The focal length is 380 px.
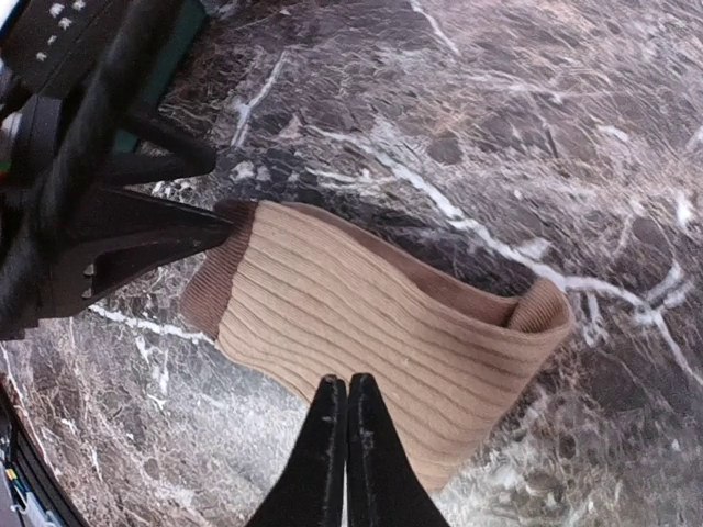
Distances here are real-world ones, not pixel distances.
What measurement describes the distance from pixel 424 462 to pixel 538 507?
6.0cm

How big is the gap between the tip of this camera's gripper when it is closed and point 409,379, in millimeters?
57

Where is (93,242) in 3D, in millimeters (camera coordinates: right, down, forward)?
(-71, -7, 93)

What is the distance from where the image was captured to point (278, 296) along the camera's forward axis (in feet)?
0.51

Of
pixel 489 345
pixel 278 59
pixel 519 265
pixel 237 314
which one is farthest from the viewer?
pixel 278 59

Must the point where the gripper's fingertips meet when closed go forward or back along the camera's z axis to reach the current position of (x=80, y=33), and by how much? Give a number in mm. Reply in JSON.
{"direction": "back", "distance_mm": 28}

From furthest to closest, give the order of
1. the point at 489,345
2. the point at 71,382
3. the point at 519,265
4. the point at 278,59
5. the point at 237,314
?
the point at 71,382 → the point at 278,59 → the point at 237,314 → the point at 519,265 → the point at 489,345

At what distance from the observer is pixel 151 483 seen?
202mm

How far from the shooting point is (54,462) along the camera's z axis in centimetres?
25.8

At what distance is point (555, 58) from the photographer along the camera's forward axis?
0.14 metres

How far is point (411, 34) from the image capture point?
0.579ft

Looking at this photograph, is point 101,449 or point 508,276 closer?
point 508,276

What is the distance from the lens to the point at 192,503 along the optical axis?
187mm

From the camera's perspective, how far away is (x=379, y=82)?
0.18 m

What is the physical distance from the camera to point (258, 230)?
16.1cm

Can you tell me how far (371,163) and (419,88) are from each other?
4.6cm

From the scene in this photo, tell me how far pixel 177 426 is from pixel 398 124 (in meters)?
0.21

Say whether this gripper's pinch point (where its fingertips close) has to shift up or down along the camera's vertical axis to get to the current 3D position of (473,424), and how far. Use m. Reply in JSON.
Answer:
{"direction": "down", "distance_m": 0.027}

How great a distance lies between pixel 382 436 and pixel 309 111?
178mm

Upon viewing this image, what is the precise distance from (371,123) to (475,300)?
0.325 ft

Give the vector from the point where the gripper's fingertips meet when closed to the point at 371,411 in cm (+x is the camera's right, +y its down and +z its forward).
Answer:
(0.4, -0.4, -1.7)

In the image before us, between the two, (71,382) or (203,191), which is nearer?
(203,191)

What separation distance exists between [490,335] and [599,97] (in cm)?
12.4

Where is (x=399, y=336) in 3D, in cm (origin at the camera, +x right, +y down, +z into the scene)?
(2.1, 2.6, 13.3)

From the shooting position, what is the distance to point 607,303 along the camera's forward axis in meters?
0.12

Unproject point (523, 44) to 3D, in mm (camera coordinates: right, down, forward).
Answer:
(92, -111, 152)

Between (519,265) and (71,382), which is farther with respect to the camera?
(71,382)
